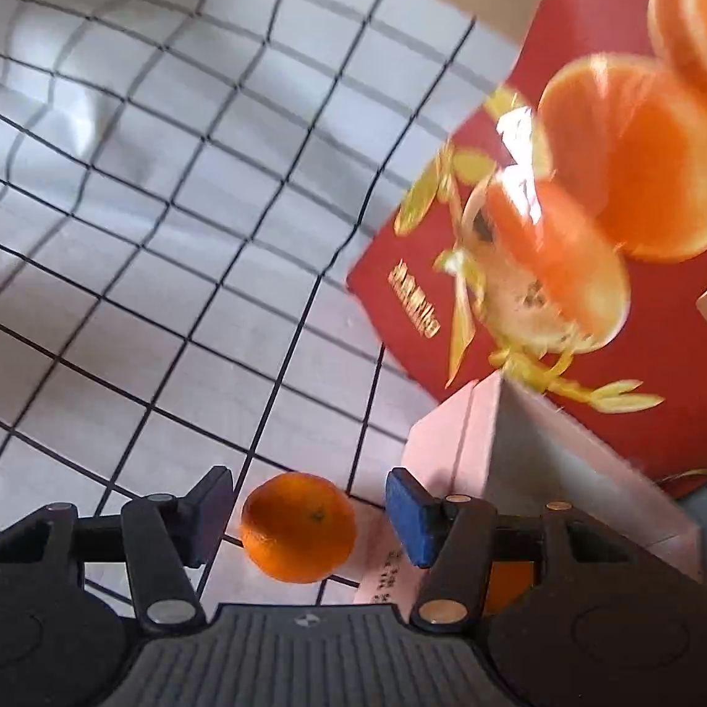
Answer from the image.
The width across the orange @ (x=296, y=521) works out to 4.2 centimeters.
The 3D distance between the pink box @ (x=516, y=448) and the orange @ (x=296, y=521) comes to 11.2 centimeters.
